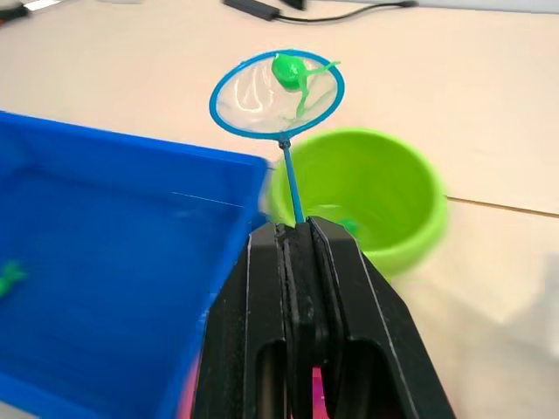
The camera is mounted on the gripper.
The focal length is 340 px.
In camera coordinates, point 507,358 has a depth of 22.1 cm.
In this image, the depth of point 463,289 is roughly 24.9 cm.
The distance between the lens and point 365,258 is 6.9 cm.
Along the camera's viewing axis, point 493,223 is 28.0 cm out.
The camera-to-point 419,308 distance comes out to 24.2 cm.
